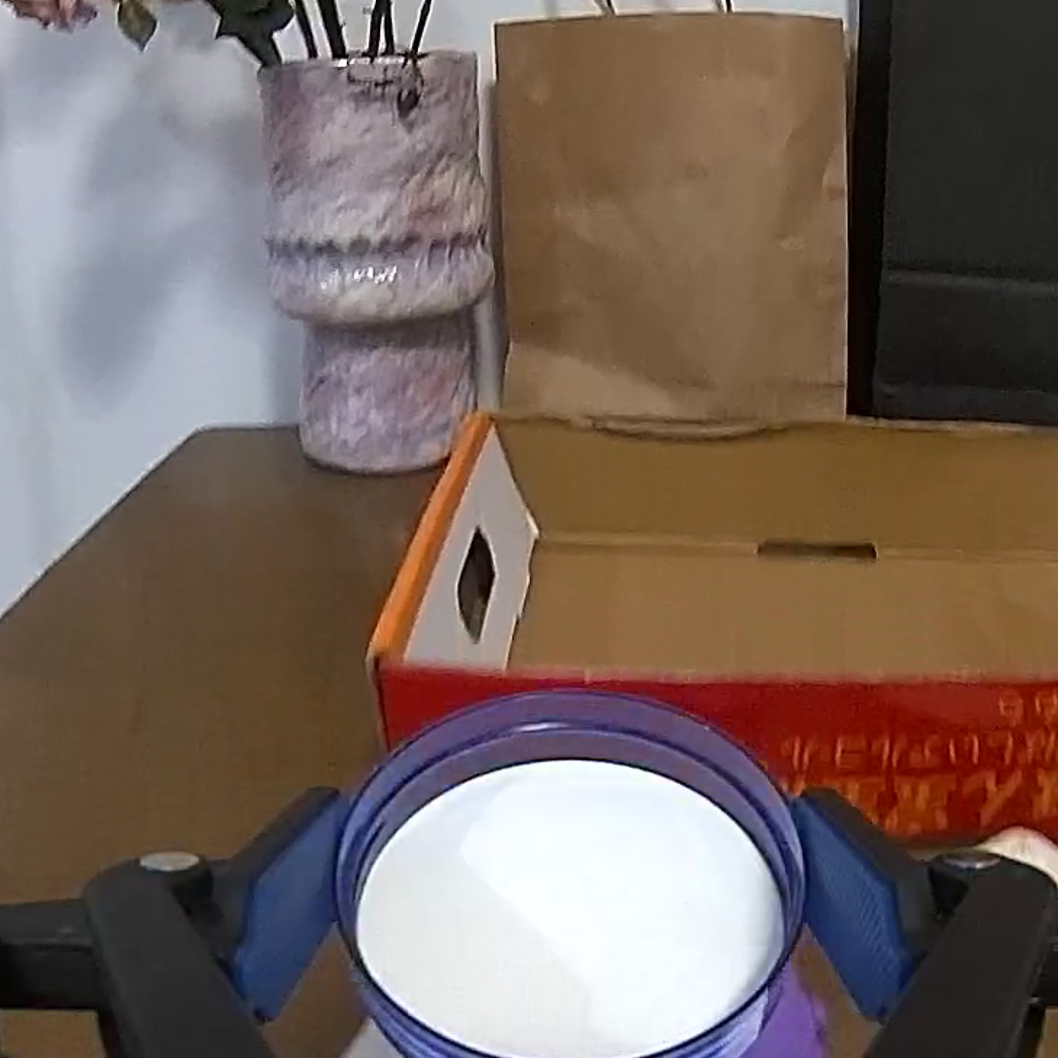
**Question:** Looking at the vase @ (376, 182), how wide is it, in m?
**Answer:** ~0.127 metres

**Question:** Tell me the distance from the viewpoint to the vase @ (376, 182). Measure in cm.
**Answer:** ~55.2 centimetres

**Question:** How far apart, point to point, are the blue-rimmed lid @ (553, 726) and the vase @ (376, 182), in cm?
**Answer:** ~46.5 centimetres

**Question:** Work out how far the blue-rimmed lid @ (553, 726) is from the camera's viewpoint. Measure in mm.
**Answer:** ~156 millimetres

